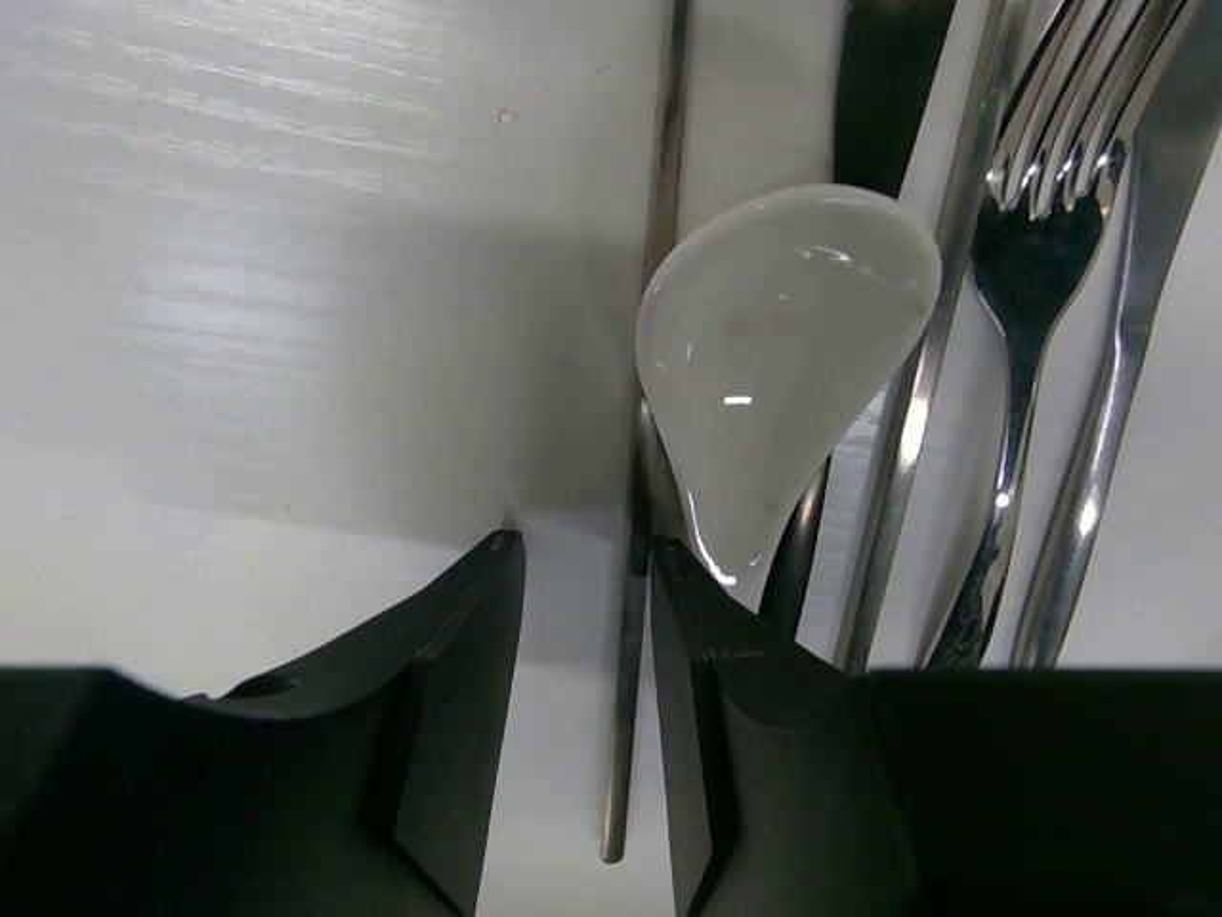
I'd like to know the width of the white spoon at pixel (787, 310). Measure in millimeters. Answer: 40
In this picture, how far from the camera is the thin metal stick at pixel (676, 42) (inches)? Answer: 4
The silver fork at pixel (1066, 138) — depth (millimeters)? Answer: 112
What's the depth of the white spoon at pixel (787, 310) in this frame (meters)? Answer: 0.11
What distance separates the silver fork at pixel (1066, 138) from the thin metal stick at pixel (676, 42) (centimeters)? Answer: 6
